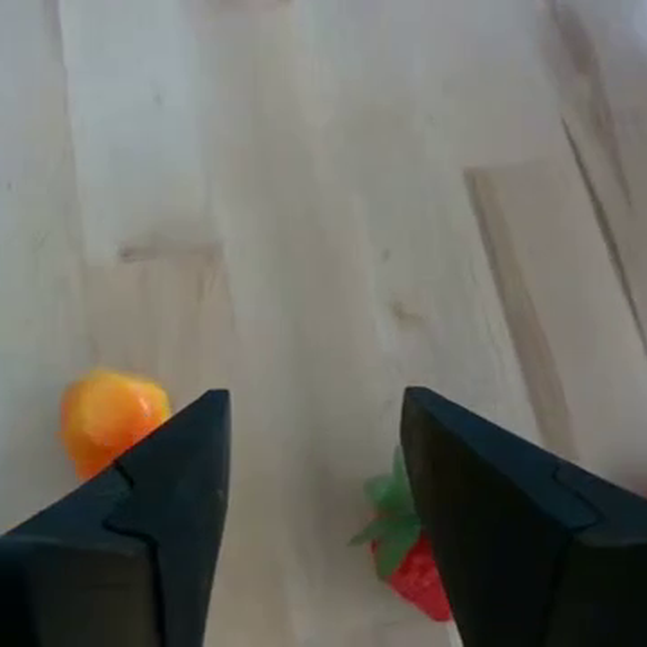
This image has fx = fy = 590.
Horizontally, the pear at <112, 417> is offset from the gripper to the left.
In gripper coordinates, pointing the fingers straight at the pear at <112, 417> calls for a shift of 52 millimetres to the left and 21 millimetres down.
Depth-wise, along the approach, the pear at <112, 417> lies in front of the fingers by 37 millimetres.
